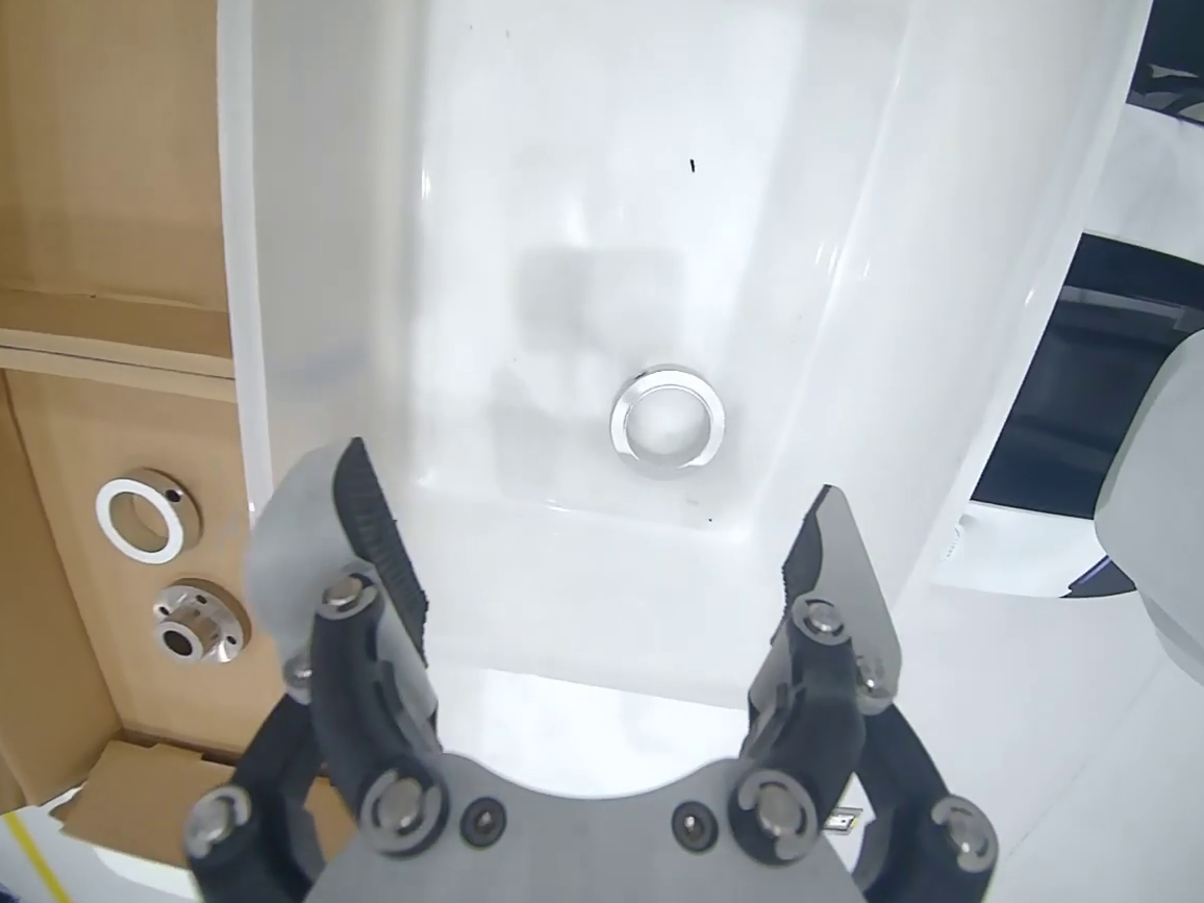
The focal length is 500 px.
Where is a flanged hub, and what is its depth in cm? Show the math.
Position in the image: (194, 626)
Edges: (202, 580), (202, 662)
Size in pixels = 662 − 580 = 82 px
Actual size ≈ 4.6 cm
Distance = focal length × actual size / size in pixels = 500 × 4.6 / 82 = 28.0 cm
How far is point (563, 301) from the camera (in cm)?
21.0
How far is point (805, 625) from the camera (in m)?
0.087
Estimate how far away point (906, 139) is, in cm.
18.1
